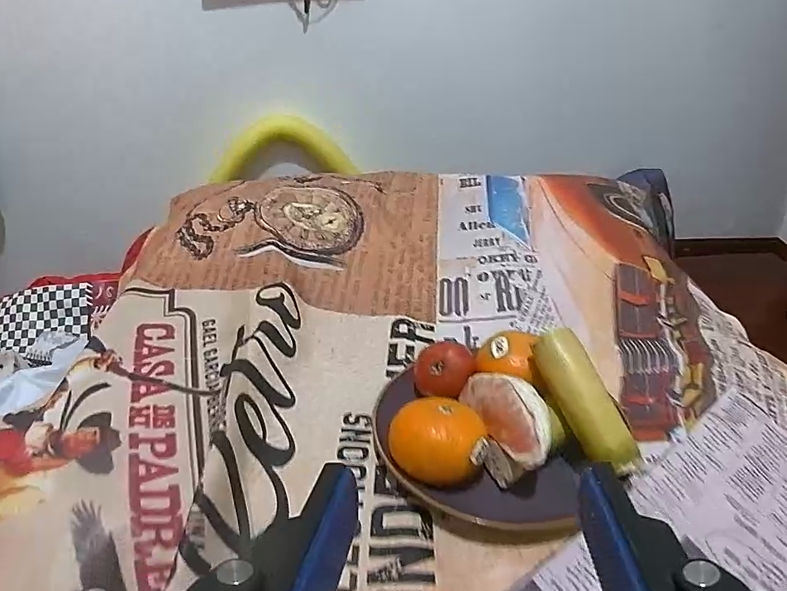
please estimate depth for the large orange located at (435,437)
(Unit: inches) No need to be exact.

12 in

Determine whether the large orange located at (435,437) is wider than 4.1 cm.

yes

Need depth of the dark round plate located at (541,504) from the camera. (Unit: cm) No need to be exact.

32 cm

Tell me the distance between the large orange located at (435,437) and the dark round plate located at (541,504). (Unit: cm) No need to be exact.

9 cm

